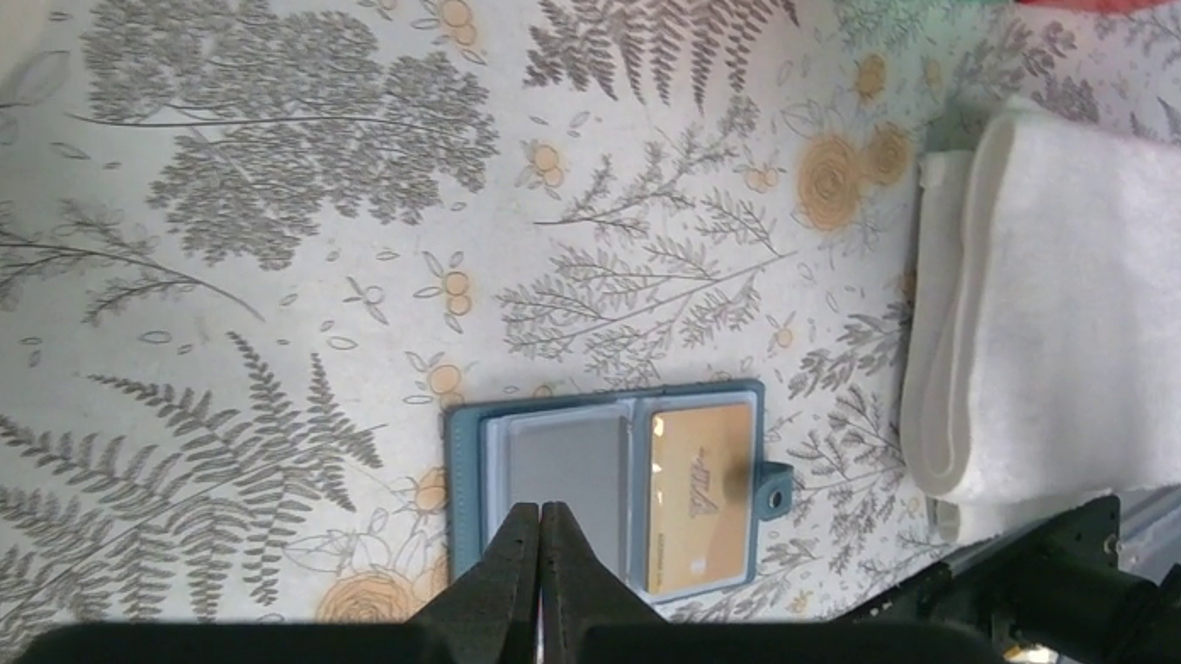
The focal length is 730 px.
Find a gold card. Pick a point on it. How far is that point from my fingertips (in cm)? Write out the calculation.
Where the fingertips would meet: at (543, 507), depth: about 14.9 cm
Gold card: at (702, 442), depth: about 33.1 cm
Ahead = object depth - fingertip depth = 33.1 - 14.9 = 18.2 cm
Right of the fingertips: about 6.9 cm
Down from the fingertips: about -0.6 cm
Straight-line distance = sqrt(ahead^2 + right^2 + down^2) = sqrt(18.2^2 + 6.9^2 + (-0.6)^2) = 19.5 cm
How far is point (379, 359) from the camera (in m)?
0.270
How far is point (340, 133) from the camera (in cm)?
25.0
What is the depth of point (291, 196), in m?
0.246
